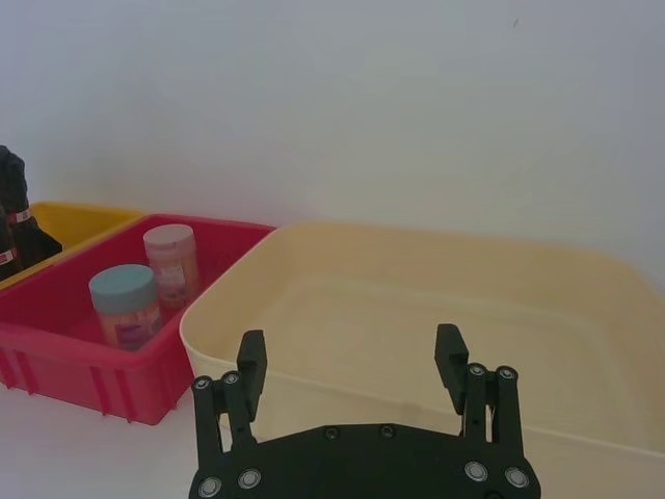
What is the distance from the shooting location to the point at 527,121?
14.94 inches

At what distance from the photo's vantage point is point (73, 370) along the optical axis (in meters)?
0.29

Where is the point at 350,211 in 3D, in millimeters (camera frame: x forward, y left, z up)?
(472, -19, 44)

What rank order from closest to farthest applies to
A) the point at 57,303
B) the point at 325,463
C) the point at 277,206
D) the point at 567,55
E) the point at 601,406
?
the point at 325,463 < the point at 601,406 < the point at 567,55 < the point at 57,303 < the point at 277,206

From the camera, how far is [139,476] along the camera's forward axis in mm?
272

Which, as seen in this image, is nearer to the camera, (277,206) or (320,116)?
(320,116)

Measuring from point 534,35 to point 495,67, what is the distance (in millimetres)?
38

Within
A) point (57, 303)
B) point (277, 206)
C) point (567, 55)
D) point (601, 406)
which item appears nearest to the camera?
point (601, 406)

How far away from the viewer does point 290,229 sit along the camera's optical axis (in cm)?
45.7

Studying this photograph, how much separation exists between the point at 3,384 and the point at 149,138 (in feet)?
0.99

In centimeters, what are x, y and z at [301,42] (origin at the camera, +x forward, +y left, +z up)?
(40.6, 3.3, 20.7)

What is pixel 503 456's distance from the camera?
4.05 inches

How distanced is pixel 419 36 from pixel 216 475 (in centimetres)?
38.8

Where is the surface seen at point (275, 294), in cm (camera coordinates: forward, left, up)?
(44.4, 6.4, -4.9)

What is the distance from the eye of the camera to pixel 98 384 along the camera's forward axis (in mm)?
289

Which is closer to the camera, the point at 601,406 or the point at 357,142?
the point at 601,406

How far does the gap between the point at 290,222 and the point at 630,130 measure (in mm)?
352

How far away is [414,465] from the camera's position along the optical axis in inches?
3.98

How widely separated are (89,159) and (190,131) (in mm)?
164

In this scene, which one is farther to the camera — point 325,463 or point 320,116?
point 320,116

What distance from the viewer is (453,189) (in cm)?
42.8

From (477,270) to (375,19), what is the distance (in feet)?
0.89

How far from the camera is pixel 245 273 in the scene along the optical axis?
0.38m
